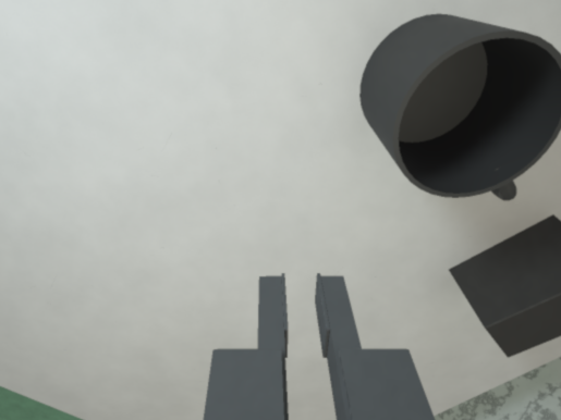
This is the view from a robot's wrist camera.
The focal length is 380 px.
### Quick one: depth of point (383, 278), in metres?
It's about 0.384 m away.

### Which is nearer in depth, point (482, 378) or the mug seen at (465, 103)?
That's the mug seen at (465, 103).

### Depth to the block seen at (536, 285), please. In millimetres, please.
Close to 315 mm.

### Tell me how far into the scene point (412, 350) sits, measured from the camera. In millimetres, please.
446 mm.

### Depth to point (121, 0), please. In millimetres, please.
Close to 247 mm.

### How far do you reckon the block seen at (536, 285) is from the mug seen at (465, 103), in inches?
My estimate is 6.2 in.

